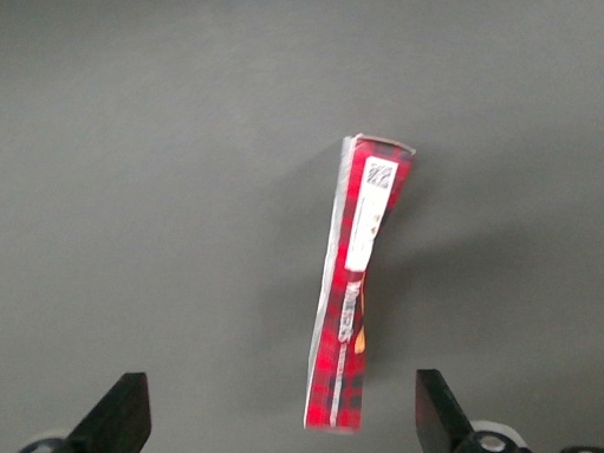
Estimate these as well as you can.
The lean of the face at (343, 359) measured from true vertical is 83°.
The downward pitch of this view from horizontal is 79°.
